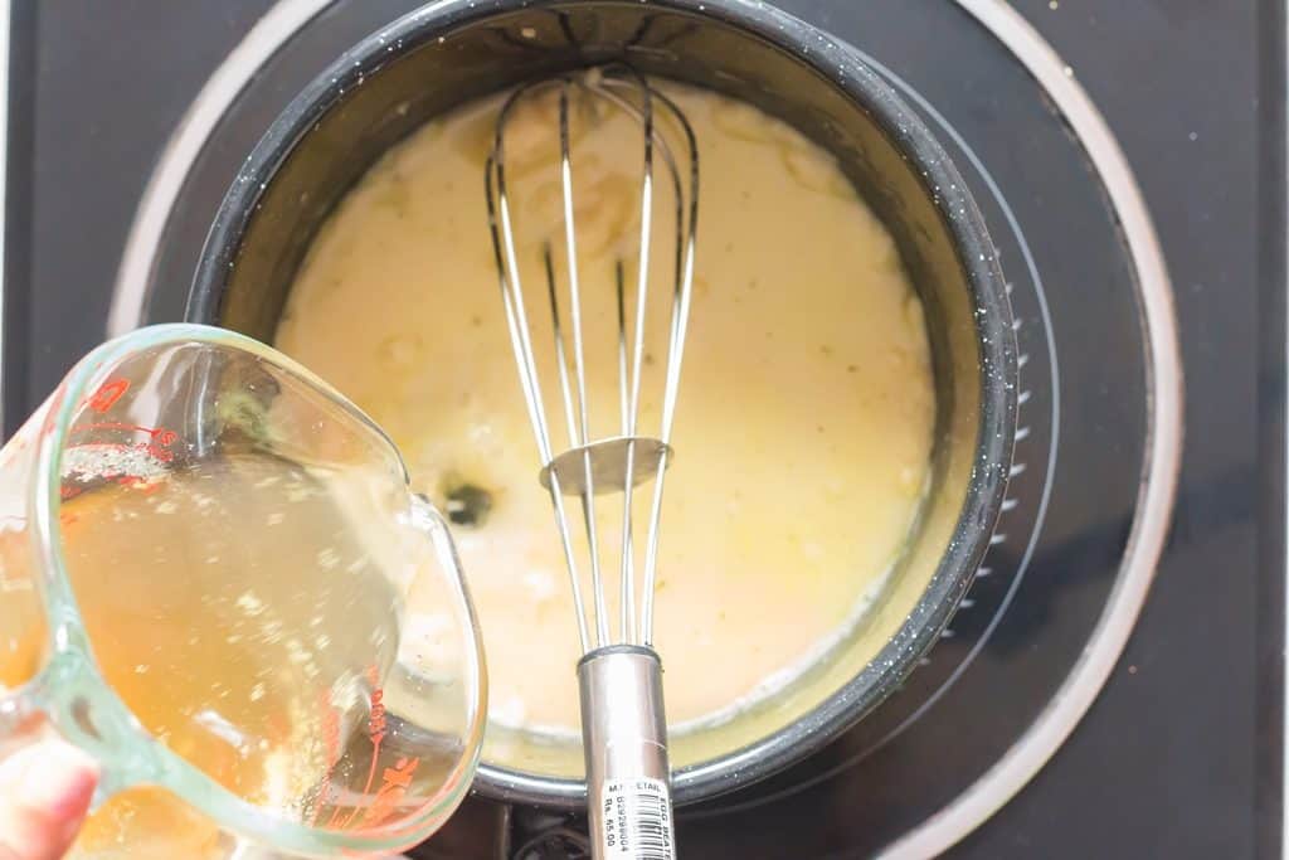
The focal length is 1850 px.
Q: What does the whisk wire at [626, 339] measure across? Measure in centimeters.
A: ~4.2cm
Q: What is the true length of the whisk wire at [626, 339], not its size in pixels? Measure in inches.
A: ~5.6in
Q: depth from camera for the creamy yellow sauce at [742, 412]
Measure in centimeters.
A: ~47.4cm
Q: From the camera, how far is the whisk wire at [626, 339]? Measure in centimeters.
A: ~47.6cm
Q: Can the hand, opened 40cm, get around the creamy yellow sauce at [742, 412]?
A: yes
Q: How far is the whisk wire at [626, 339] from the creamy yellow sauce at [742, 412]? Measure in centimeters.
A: ~3.5cm
